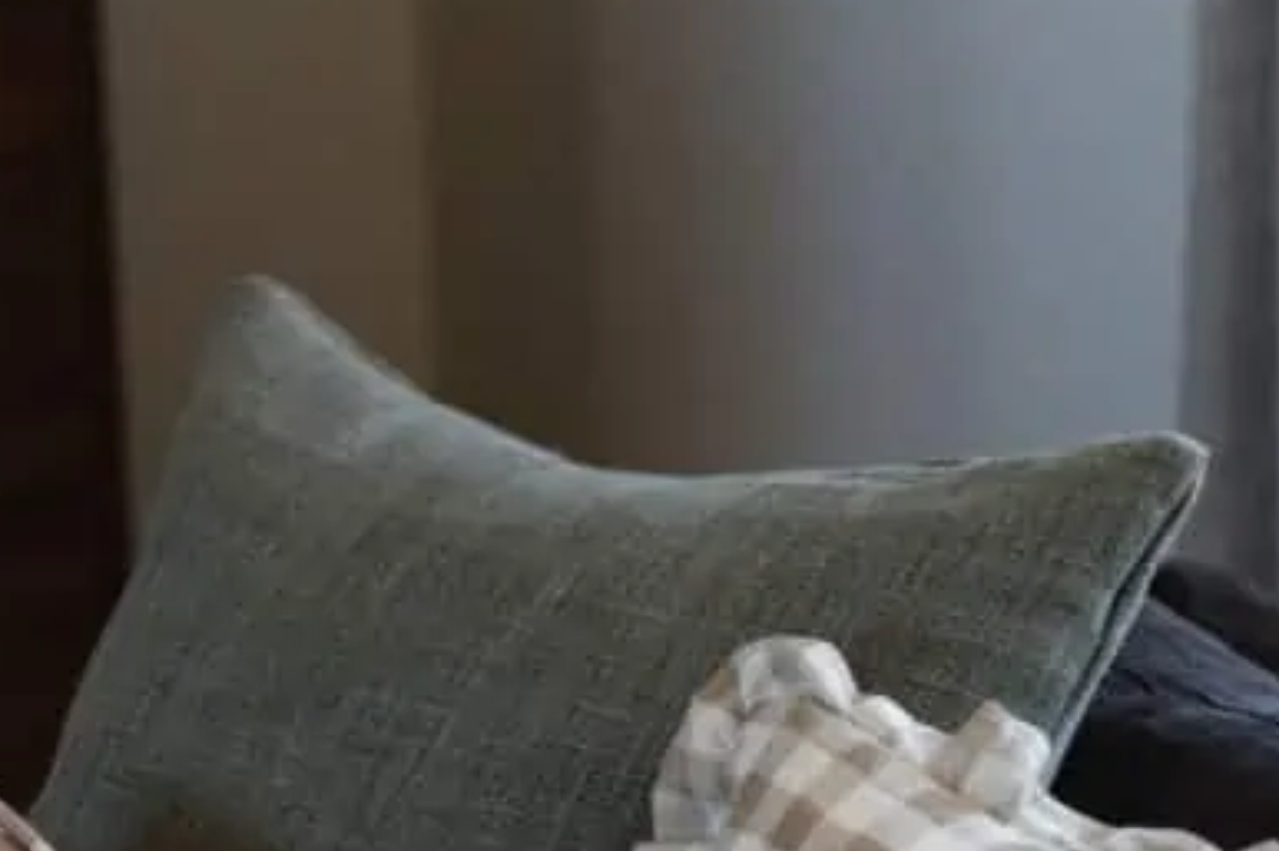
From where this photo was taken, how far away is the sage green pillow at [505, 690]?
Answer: About 2.82 m.
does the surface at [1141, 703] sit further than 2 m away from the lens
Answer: Yes.
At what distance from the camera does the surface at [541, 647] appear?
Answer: About 2.83 m.
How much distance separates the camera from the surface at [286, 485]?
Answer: About 2.97 m.
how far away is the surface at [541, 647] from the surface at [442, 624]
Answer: About 0.05 m.
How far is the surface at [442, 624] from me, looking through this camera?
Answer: About 2.86 m.
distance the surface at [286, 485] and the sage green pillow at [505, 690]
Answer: About 0.20 m.
